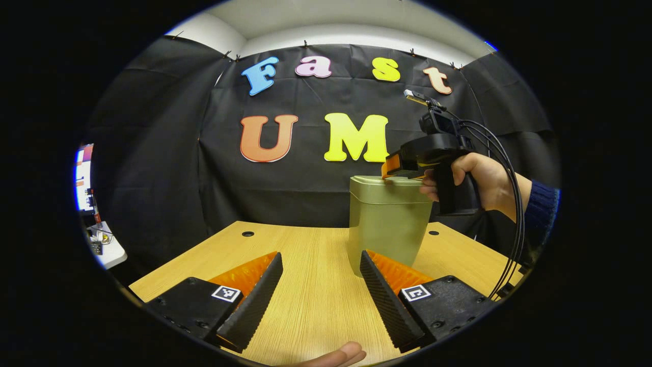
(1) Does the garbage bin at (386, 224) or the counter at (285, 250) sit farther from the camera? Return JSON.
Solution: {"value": "counter"}
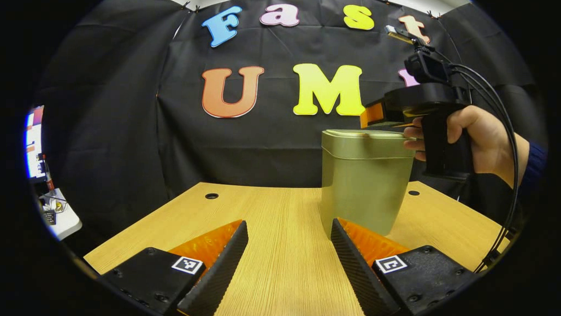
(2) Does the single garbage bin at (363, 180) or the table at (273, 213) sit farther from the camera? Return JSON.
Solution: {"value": "table"}
